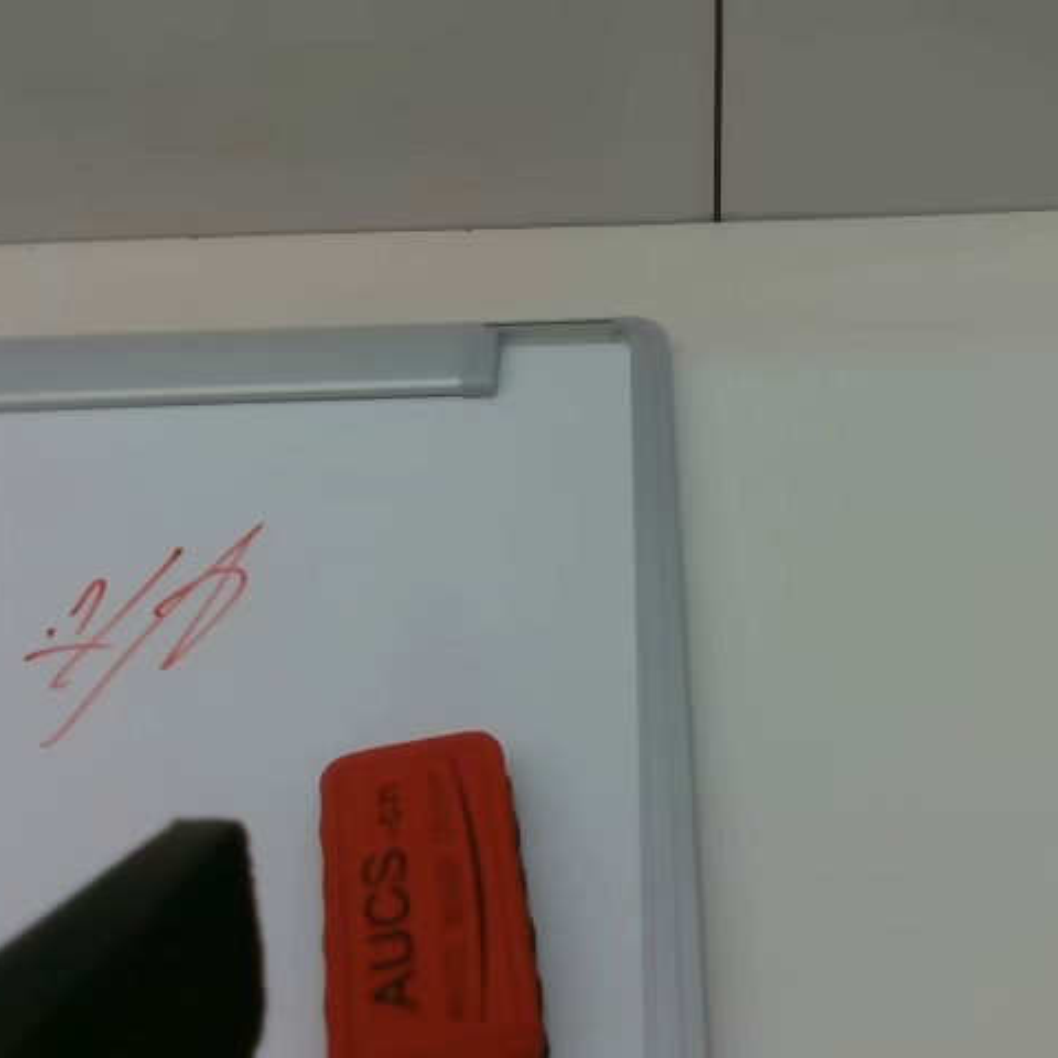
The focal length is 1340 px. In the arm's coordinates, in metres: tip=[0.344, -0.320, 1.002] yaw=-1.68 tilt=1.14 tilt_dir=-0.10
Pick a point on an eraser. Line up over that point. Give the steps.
Eraser: at (424, 884)
Where the gripper would land: below the image
Gap right in the image ≈ -0.074 m
Gap up in the image ≈ 0.123 m
Image right, in the arm's axes = (cos(yaw), sin(yaw)) = (cos(-1.68), sin(-1.68)) = (-0.109, -0.994)
Image up, in the arm's axes = (-sin(yaw), cos(yaw)) = (0.994, -0.109)
Move = gap right * image right + gap up * image up = -0.074 * (-0.109, -0.994) + 0.123 * (0.994, -0.109) = (0.130, 0.060) m
Target = tip + move = (0.344, -0.320) + (0.130, 0.060) = (0.474, -0.260) m
Length of the move = sqrt(0.130^2 + 0.060^2) = 0.143 m
Lined up already (within 0.02 m)? 0.143 >= 0.02, so no
